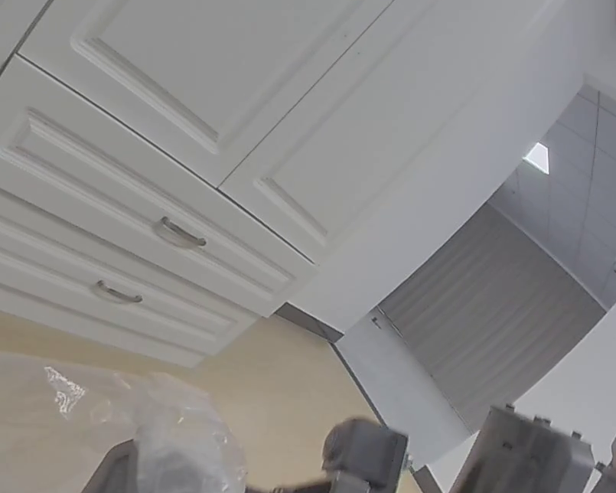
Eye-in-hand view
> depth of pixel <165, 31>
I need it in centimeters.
Looks like 46.6cm.
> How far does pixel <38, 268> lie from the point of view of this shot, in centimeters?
Roughly 57.3cm.
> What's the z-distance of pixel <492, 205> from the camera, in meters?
I'd say 6.783m.
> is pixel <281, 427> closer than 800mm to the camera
Nope.
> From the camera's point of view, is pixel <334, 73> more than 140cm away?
Nope.
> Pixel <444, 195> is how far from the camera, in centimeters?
It's roughly 232.6cm from the lens.
